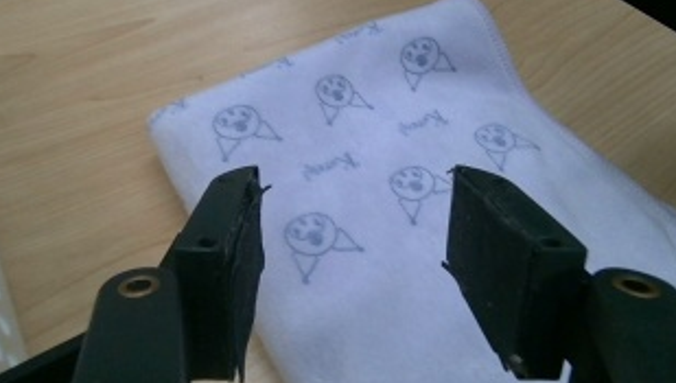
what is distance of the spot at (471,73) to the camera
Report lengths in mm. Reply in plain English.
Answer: The camera sees the spot at (471,73) at a depth of 247 millimetres.
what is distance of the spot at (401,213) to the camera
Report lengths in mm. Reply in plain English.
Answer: The camera sees the spot at (401,213) at a depth of 194 millimetres.
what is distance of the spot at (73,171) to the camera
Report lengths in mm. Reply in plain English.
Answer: The camera sees the spot at (73,171) at a depth of 214 millimetres.
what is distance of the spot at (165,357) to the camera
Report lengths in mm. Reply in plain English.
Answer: The camera sees the spot at (165,357) at a depth of 55 millimetres.
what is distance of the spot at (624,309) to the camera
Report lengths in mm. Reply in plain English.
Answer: The camera sees the spot at (624,309) at a depth of 65 millimetres.
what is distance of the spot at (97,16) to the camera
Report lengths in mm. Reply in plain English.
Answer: The camera sees the spot at (97,16) at a depth of 281 millimetres.
